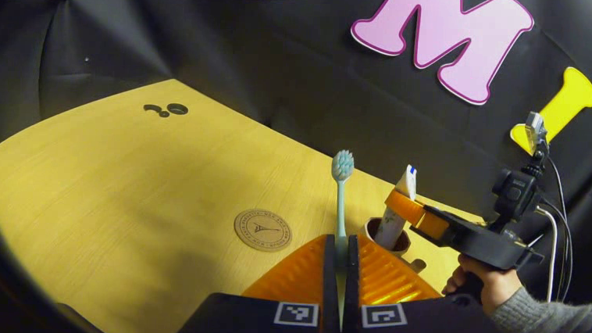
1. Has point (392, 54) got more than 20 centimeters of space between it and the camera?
yes
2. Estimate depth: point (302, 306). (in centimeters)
7.6 centimeters
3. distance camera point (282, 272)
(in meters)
0.109 meters
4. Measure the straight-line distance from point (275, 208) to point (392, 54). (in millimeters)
401 millimeters
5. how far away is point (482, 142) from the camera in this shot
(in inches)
19.3 inches
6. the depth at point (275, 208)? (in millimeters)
441 millimeters
